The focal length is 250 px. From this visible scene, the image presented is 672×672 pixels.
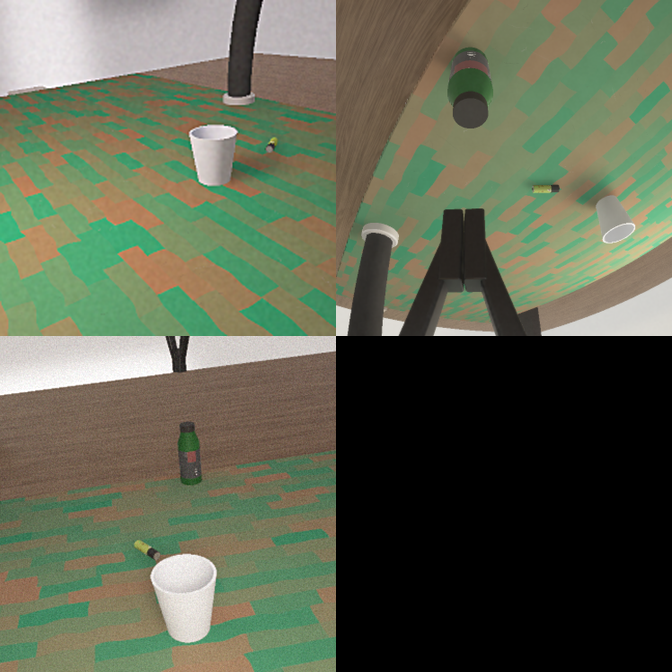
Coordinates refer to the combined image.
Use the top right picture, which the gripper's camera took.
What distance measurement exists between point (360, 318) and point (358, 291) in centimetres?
6.0

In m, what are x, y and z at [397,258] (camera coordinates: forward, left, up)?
(0.627, 0.294, -0.253)

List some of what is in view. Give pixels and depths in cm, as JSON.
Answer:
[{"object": "bottle", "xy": [470, 87], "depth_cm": 20.9}, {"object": "cup", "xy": [613, 219], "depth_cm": 46.8}, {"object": "battery", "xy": [545, 188], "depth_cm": 45.7}]

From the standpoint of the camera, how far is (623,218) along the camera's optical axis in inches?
18.13

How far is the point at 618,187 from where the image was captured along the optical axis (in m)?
0.500

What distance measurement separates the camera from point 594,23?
0.881ft

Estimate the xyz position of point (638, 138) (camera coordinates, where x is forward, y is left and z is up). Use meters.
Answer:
(0.410, -0.244, 0.053)

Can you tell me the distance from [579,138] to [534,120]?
89mm

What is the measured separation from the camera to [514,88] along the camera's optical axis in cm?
32.5

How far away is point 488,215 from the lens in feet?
1.691

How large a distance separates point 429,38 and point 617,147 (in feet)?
2.376

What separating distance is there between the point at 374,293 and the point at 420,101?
36.4 cm

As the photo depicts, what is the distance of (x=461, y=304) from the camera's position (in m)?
0.981

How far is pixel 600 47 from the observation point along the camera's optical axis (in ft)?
0.956

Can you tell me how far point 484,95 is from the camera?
21.5 centimetres
